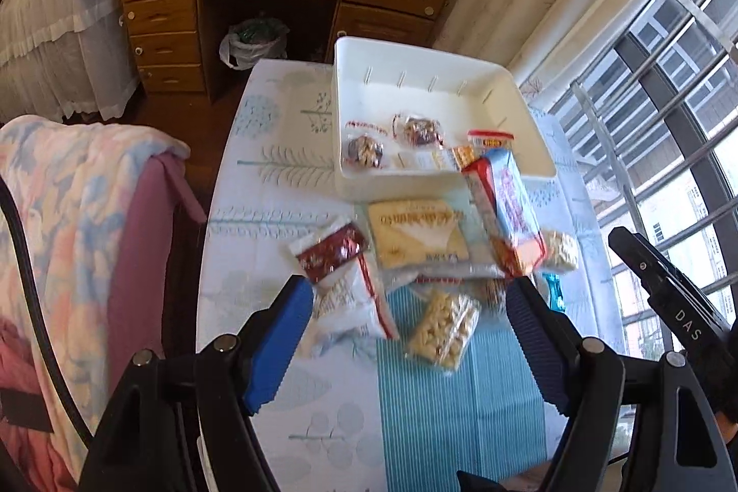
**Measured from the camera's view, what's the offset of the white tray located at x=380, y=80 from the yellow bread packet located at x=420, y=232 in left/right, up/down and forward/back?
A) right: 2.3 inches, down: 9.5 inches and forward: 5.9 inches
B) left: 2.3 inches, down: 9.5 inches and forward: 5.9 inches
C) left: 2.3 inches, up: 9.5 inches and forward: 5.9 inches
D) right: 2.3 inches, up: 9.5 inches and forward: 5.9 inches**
C

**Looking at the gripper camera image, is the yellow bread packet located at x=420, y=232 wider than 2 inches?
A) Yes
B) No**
A

